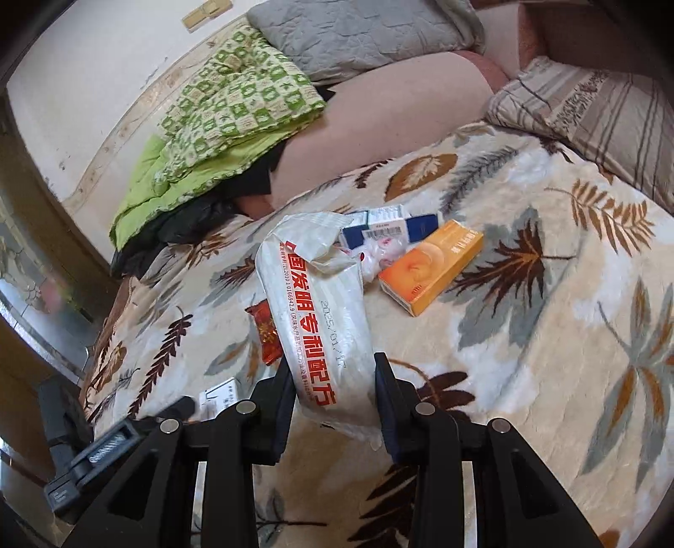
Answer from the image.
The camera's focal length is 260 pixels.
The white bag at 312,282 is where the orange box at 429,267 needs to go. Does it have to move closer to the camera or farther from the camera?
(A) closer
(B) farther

A

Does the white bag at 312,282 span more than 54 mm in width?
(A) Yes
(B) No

B

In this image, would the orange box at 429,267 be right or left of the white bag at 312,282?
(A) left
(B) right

B

